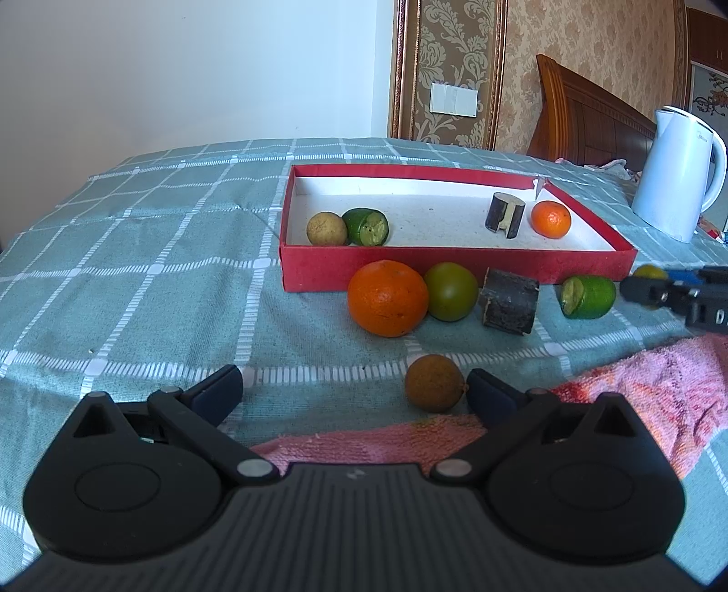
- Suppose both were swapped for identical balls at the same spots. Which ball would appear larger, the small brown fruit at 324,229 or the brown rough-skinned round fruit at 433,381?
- The brown rough-skinned round fruit
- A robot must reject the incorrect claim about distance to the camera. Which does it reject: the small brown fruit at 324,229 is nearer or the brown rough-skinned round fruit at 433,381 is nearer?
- The small brown fruit is nearer
